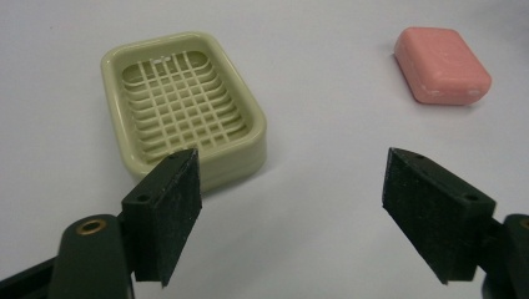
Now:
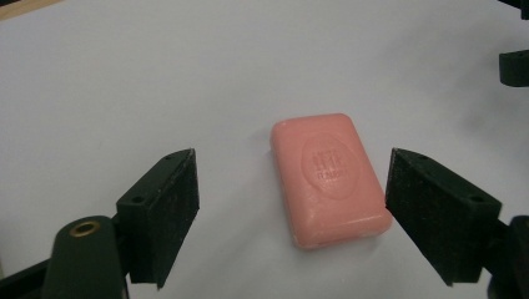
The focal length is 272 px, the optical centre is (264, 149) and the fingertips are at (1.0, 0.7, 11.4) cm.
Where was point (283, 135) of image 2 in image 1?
[412, 34]
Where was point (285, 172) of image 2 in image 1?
[415, 54]
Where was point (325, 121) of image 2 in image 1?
[441, 31]
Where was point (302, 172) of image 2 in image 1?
[429, 53]
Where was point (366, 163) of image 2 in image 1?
[472, 55]
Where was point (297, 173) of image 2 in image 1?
[426, 53]
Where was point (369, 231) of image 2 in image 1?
[476, 86]
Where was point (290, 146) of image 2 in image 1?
[418, 40]
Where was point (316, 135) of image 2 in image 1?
[436, 37]
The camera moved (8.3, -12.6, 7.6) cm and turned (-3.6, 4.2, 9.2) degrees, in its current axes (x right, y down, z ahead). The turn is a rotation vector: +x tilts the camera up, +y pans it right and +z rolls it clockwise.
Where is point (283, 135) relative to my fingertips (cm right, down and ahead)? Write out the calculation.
Match in image 1: (412, 34)
Lens distortion: small
Without the rotation = (412, 34) rotated by (3.6, -4.2, -9.2) degrees = (370, -3)
Parallax in y = -3 - 135 = -138 px
Pixels from centre = -3 - 149 = -152 px
Depth = (focal length * move down - pixels from centre * move ahead) / parallax = (272 * (-12.6) - (-152) * 7.6) / (-138) = (-3427.2 - (-1155.2)) / (-138) = -2272 / (-138) = 16.5 cm
Right of the camera = (x - centre x) * depth / focal length = (283 - 264) * 16.5 / 272 = 1.2 cm
Down from the camera = (y - centre y) * depth / focal length = (135 - 149) * 16.5 / 272 = -0.8 cm
Offset = (right, down, depth) - fingertips = (1.2, -0.8, 16.5) - (1.0, 0.7, 11.4) = (0.2, -1.5, 5.1) cm
Between the fingers? no
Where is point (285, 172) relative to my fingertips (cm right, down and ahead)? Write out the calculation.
Match in image 1: (415, 54)
Lens distortion: small
Without the rotation = (415, 54) rotated by (3.6, -4.2, -9.2) degrees = (375, 17)
Parallax in y = 17 - 172 = -155 px
Pixels from centre = 17 - 149 = -132 px
Depth = (focal length * move down - pixels from centre * move ahead) / parallax = (272 * (-12.6) - (-132) * 7.6) / (-155) = (-3427.2 - (-1003.2)) / (-155) = -2424 / (-155) = 15.6 cm
Right of the camera = (x - centre x) * depth / focal length = (285 - 264) * 15.6 / 272 = 1.2 cm
Down from the camera = (y - centre y) * depth / focal length = (172 - 149) * 15.6 / 272 = 1.3 cm
Offset = (right, down, depth) - fingertips = (1.2, 1.3, 15.6) - (1.0, 0.7, 11.4) = (0.2, 0.6, 4.2) cm
Between the fingers? no
